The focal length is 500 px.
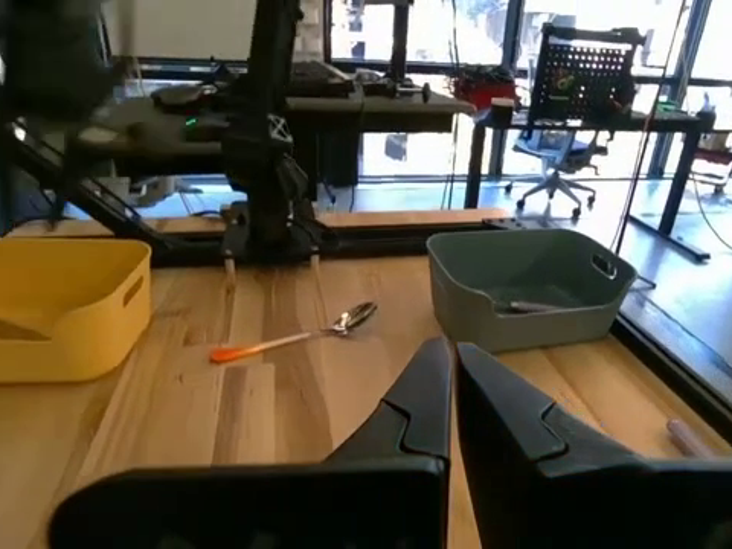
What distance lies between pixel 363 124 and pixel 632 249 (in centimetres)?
246.4

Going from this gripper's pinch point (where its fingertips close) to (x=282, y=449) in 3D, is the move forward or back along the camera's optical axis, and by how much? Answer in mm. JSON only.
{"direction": "forward", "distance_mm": 274}

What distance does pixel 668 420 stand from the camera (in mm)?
404

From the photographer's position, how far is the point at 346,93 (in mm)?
1048

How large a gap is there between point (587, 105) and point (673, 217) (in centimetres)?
137.2

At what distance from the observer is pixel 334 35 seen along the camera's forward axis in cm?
305.8

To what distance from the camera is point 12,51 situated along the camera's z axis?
366 millimetres

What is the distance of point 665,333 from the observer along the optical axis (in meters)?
1.998

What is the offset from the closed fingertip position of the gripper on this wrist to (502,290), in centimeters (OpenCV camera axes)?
(14.8, 0.1, 49.0)

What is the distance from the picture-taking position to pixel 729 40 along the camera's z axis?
3.425 metres

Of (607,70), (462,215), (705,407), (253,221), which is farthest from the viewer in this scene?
(607,70)

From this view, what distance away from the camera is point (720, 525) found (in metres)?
0.034

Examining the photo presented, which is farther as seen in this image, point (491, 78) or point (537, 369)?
point (491, 78)

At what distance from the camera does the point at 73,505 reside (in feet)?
0.118

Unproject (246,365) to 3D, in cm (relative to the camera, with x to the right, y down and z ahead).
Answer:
(-11.0, 8.5, 47.4)

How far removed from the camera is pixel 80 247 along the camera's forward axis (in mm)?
524

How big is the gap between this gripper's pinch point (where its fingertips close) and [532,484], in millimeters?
52

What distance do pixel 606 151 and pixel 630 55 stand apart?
4.205 feet

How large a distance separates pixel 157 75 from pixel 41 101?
2.844 meters

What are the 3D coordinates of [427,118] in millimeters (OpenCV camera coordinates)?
(134, -334, 1047)

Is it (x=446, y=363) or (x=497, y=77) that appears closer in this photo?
(x=446, y=363)

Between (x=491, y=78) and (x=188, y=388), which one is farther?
(x=491, y=78)

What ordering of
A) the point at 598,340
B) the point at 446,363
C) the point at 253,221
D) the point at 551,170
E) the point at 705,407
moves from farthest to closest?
the point at 551,170, the point at 253,221, the point at 598,340, the point at 705,407, the point at 446,363

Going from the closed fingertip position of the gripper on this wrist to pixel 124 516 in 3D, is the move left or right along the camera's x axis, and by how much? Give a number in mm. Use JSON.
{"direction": "left", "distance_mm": 38}

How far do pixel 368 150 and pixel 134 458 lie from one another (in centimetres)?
333.7

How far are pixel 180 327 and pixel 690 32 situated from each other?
13.778 ft

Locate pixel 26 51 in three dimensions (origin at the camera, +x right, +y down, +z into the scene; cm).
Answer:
(-23.6, -15.6, 36.8)
